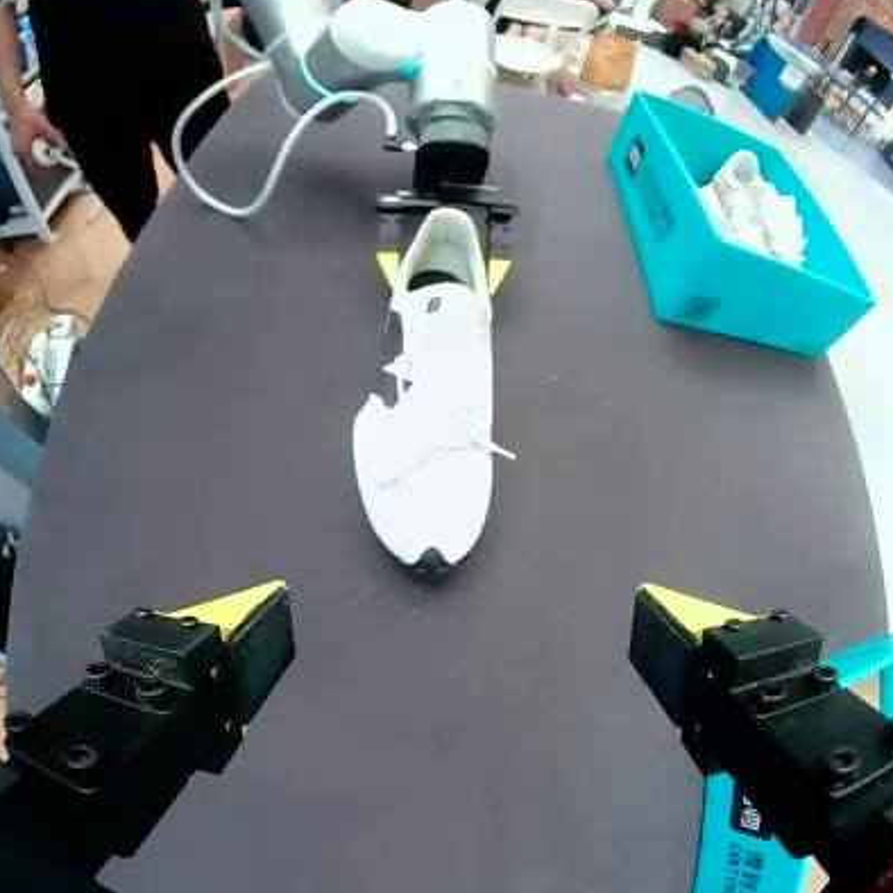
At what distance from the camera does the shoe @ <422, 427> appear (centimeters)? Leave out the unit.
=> 33.3
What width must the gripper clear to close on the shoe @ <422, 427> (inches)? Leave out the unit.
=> 4.1
